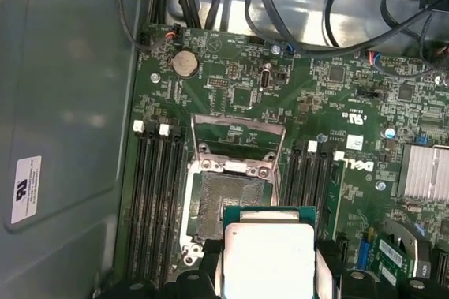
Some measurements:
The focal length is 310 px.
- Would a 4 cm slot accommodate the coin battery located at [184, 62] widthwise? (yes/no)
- yes
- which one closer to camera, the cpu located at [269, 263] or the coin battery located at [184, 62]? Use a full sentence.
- The nearer to the camera, of the cpu located at [269, 263] and the coin battery located at [184, 62], is the cpu.
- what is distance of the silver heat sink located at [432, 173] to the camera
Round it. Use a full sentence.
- In camera coordinates, the silver heat sink located at [432, 173] has a depth of 25 cm.
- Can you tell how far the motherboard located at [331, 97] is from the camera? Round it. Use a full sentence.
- Seen from the camera, the motherboard located at [331, 97] lies at a depth of 26 cm.
